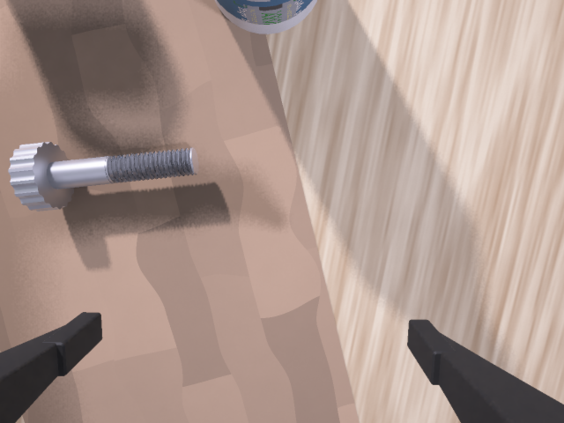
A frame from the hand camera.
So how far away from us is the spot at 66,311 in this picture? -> ~24.7 cm
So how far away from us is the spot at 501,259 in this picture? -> ~24.1 cm
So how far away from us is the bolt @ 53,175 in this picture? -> ~21.1 cm
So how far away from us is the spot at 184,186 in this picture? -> ~23.7 cm
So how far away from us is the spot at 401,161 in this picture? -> ~23.5 cm
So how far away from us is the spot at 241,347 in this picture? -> ~24.8 cm
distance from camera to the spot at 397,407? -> ~25.3 cm
